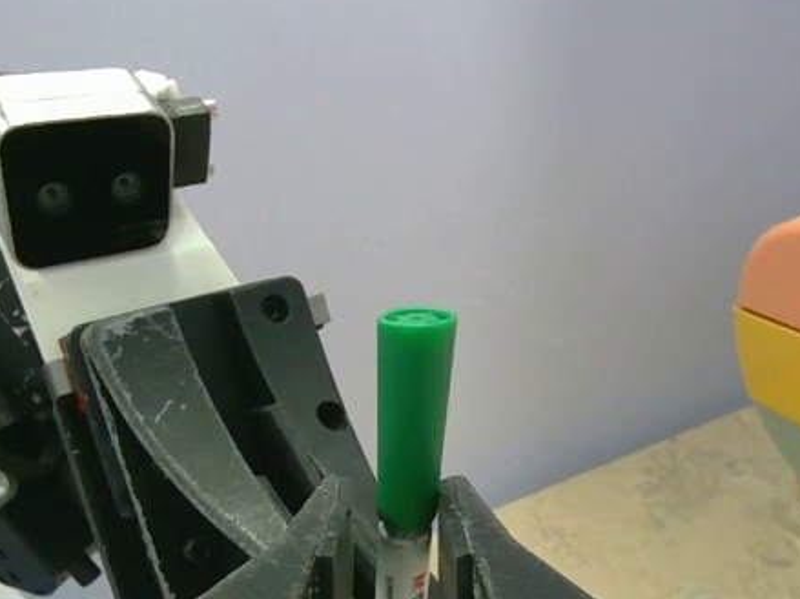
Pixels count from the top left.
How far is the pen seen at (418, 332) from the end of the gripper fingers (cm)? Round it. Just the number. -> 4
